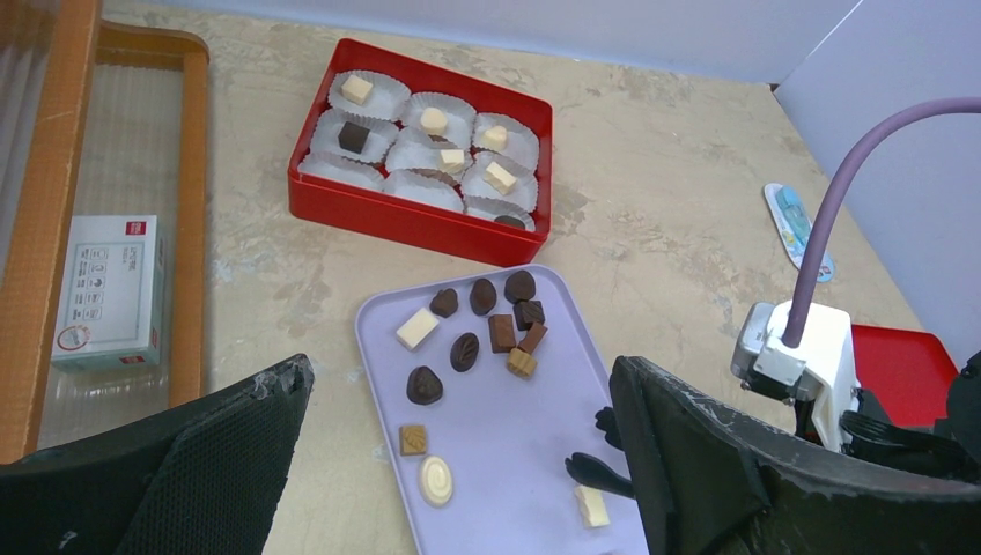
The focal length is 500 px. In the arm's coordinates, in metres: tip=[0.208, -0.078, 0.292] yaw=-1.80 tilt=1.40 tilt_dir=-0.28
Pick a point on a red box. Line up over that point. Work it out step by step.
Red box: at (417, 226)
Where the gripper would land: (377, 502)
Offset right in the picture ≈ 0.002 m
Offset up in the picture ≈ 0.238 m
Picture right, in the arm's axes = (cos(yaw), sin(yaw)) = (cos(-1.80), sin(-1.80)) = (-0.227, -0.974)
Picture up, in the arm's axes = (-sin(yaw), cos(yaw)) = (0.974, -0.227)
Move = offset right × picture right + offset up × picture up = 0.002 × (-0.227, -0.974) + 0.238 × (0.974, -0.227) = (0.231, -0.056) m
Goal = tip + move = (0.208, -0.078) + (0.231, -0.056) = (0.439, -0.134) m
Distance to move = √(0.231² + (-0.056)²) = 0.238 m
Already lined up (within 0.02 m)? 0.238 ≥ 0.02, so no
